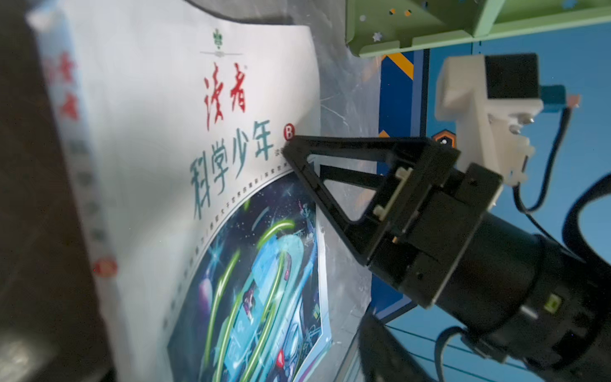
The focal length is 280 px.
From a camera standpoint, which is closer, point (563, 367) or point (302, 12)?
point (563, 367)

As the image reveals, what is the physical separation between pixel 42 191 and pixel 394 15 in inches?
12.76

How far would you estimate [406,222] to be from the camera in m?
0.144

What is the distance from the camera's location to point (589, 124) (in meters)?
0.476

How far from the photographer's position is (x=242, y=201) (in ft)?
0.488

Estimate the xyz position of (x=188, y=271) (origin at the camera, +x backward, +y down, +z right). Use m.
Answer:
(-0.117, 0.032, -0.051)

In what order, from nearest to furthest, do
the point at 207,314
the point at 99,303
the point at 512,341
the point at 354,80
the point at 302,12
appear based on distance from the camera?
the point at 99,303
the point at 207,314
the point at 512,341
the point at 302,12
the point at 354,80

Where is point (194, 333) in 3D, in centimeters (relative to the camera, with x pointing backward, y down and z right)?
(-12.6, 6.0, -5.1)

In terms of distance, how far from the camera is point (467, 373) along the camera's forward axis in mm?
554

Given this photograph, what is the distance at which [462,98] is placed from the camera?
187 mm

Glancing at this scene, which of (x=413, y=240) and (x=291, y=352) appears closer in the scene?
(x=413, y=240)

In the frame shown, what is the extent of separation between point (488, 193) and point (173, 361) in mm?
155

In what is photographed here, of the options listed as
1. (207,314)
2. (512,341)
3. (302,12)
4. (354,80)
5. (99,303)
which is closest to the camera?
(99,303)

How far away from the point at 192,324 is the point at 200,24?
0.123m

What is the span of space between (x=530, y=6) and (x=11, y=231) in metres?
0.370

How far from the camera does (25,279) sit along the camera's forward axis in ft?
0.227

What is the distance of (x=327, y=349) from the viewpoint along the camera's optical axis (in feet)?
1.051

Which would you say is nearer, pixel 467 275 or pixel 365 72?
pixel 467 275

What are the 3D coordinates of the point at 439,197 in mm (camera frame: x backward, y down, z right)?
(-145, 2, 63)

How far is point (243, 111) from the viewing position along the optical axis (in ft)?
0.467

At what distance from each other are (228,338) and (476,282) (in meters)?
0.129

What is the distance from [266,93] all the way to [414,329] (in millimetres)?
572

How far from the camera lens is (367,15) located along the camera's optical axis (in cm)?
30.2
